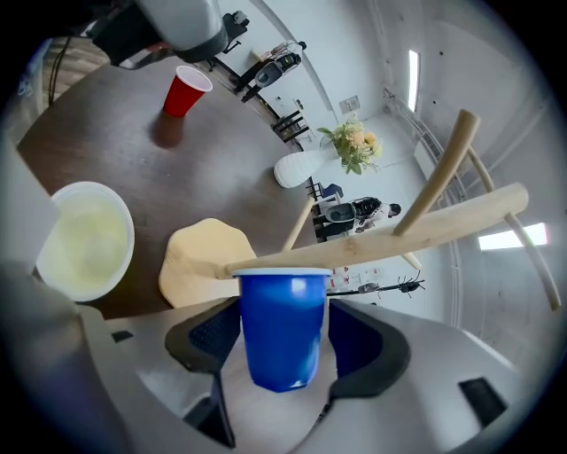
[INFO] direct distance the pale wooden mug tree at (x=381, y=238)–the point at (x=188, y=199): 8.7 in
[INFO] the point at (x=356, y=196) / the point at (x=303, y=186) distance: 110.8 in
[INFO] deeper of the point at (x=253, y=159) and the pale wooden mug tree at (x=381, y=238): The point at (x=253, y=159)
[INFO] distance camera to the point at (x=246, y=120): 13.6 in
